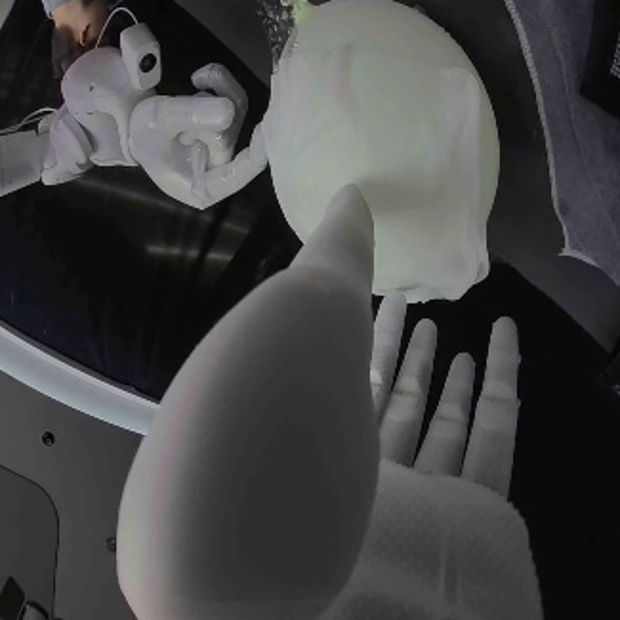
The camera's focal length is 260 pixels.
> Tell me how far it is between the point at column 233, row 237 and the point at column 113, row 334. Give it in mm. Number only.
737
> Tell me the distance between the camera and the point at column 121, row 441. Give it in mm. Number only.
1019
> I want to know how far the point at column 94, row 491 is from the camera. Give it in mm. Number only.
791
